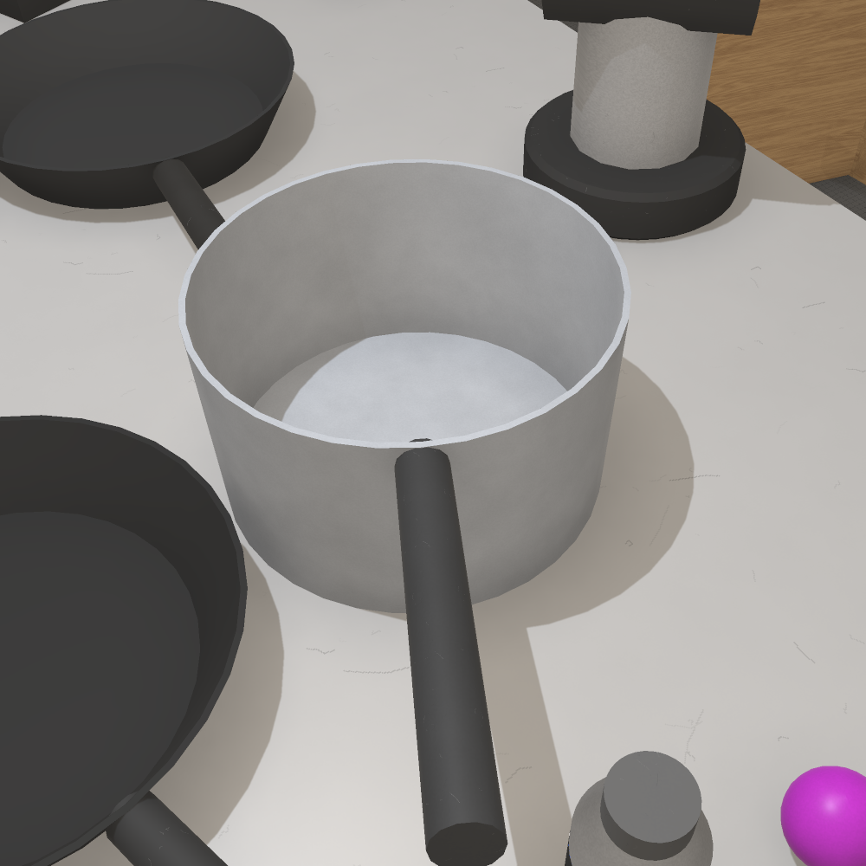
- the pot at (407, 356) depth from viewpoint (meters): 0.62
- the bottle at (641, 817) camera distance (meters): 0.34
- distance the ball at (826, 817) to the pan at (138, 103) (meters): 0.67
- the spot at (724, 59) z-depth (meters): 1.58
- camera range to the ball at (826, 817) (meters): 0.40
- the pan at (138, 103) camera distance (meters): 0.82
- the spot at (77, 284) distance to camera (meters): 0.68
